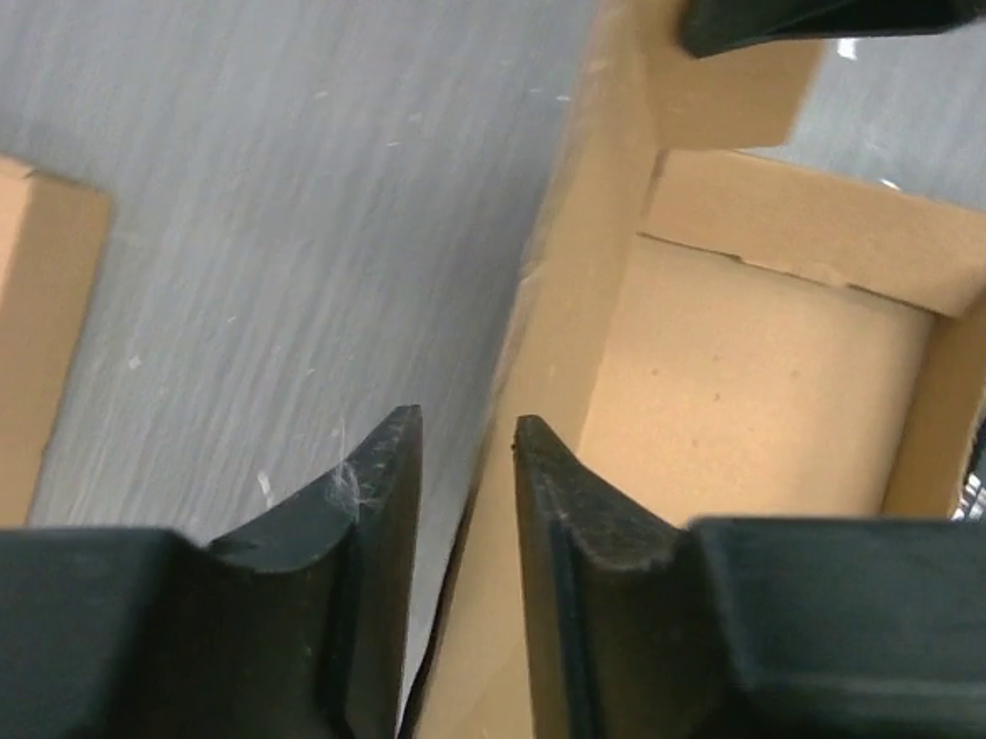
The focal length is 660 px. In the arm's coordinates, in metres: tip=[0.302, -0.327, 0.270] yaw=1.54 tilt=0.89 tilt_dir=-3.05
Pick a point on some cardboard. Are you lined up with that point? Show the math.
Cardboard: at (19, 229)
Going straight down, the gripper lands at: (526, 367)
Gap right in the image ~ -0.291 m
Gap up in the image ~ 0.077 m
Image right, in the arm's axes = (cos(yaw), sin(yaw)) = (cos(1.54), sin(1.54)) = (0.031, 1.000)
Image up, in the arm's axes = (-sin(yaw), cos(yaw)) = (-1.000, 0.031)
Move = gap right * image right + gap up * image up = -0.291 * (0.031, 1.000) + 0.077 * (-1.000, 0.031) = (-0.086, -0.289) m
Target = tip + move = (0.302, -0.327) + (-0.086, -0.289) = (0.216, -0.616) m
Distance to move = sqrt((-0.086)**2 + (-0.289)**2) = 0.302 m
Lined up (within 0.02 m)? 0.302 >= 0.02, so no
